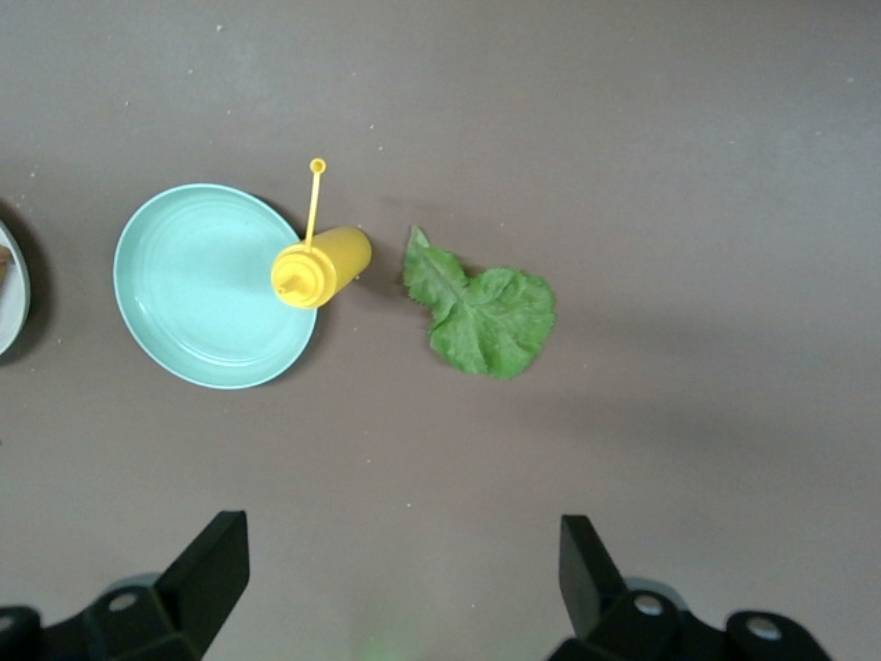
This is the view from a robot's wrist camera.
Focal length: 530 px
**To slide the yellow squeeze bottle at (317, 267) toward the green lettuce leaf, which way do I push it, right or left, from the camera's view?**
Right

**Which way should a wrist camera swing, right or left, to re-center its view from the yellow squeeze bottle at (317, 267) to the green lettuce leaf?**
Right

